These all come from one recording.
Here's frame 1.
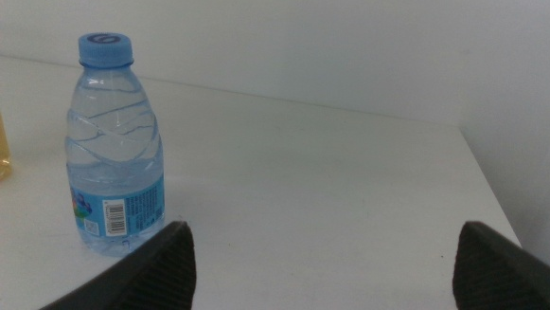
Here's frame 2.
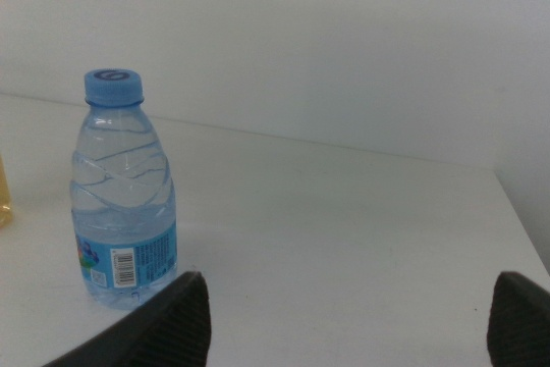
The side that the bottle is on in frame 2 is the left.
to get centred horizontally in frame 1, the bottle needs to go right.
